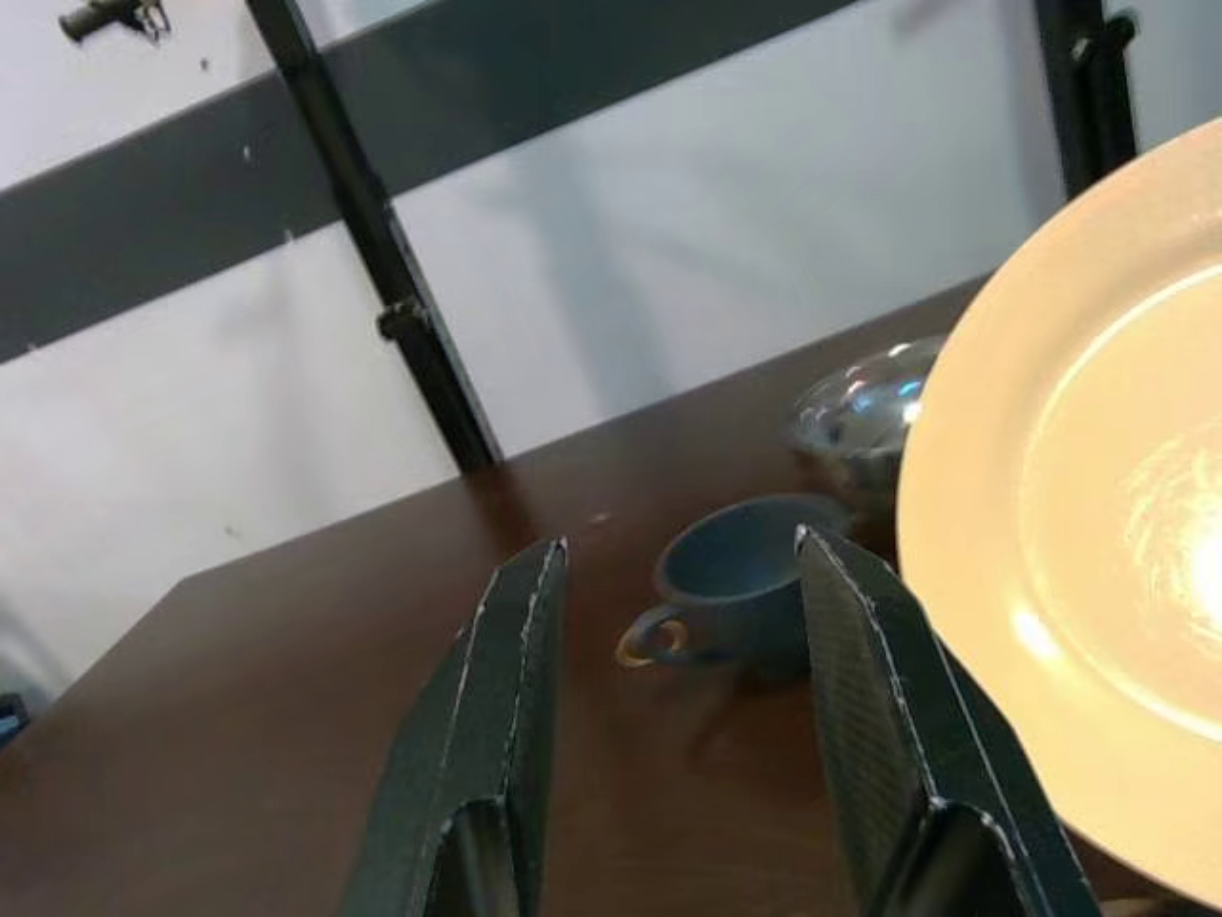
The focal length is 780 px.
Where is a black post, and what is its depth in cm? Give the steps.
Pixel: (409, 323)
Edge pixels: (354, 239), (398, 220)
Apparent size = √((398 - 354)² + (239 - 220)²) = 48 px
Actual size ≈ 5.0 cm
Distance from the camera = focal length × actual size / apparent size = 780 × 5.0 / 48 = 81.2 cm
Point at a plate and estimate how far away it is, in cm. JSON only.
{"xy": [1062, 472], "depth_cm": 22.5}
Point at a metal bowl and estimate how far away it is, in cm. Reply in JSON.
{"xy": [850, 421], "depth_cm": 47.9}
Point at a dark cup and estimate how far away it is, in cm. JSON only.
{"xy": [728, 600], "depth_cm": 33.9}
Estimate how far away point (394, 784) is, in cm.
7.0
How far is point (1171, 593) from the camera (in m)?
0.201
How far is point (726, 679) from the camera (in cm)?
39.6
